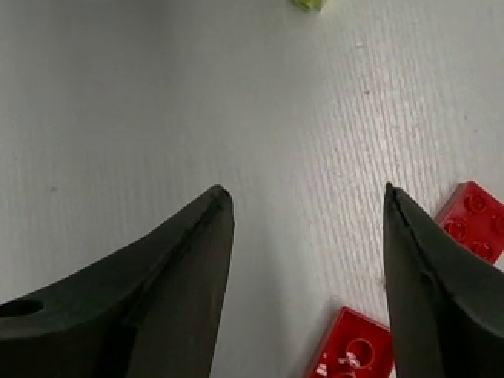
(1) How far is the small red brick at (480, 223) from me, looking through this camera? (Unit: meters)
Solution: about 0.271m
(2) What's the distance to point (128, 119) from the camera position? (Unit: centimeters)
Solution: about 30.3cm
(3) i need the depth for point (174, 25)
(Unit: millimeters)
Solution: about 305mm
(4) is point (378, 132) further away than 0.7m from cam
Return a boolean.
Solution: false
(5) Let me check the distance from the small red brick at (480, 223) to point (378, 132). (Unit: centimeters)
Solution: about 6.6cm
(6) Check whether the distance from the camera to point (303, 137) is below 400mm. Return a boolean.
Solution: true
